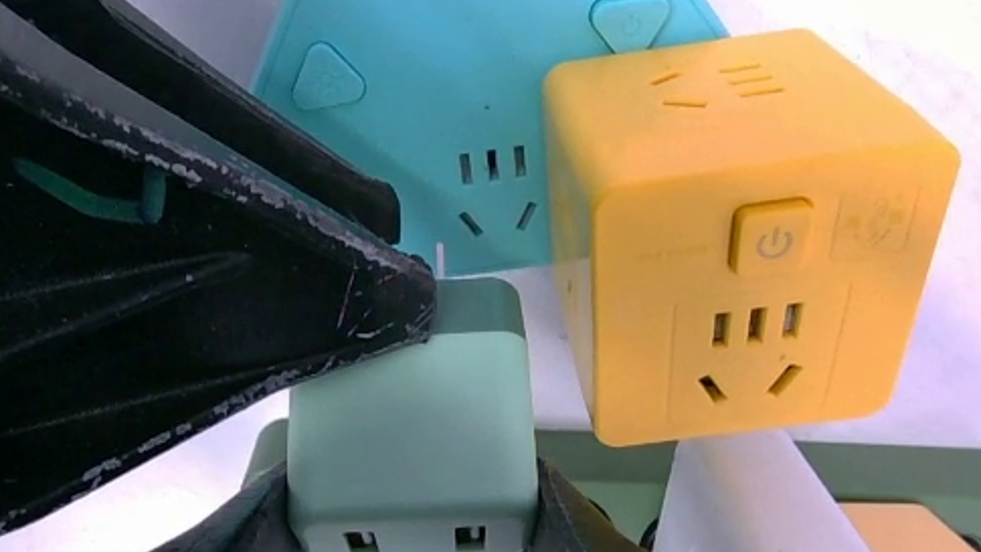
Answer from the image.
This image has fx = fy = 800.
To avoid the yellow cube socket block at [749, 199], the gripper should sidestep left.
In the camera's frame, moving the teal power strip at [425, 21] to where the yellow cube socket block at [749, 199] is takes 53 mm to the right, 46 mm down and 38 mm back.
